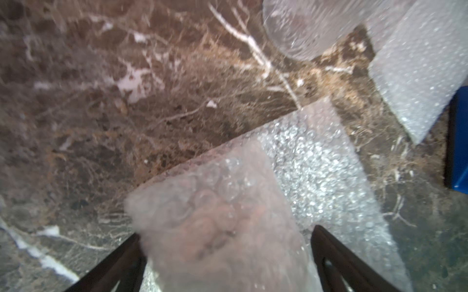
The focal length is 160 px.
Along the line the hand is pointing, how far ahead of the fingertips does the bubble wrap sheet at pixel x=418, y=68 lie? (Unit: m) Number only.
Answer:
0.179
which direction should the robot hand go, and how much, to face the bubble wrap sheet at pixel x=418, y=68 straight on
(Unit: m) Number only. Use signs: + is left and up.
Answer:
-0.257, 0.071
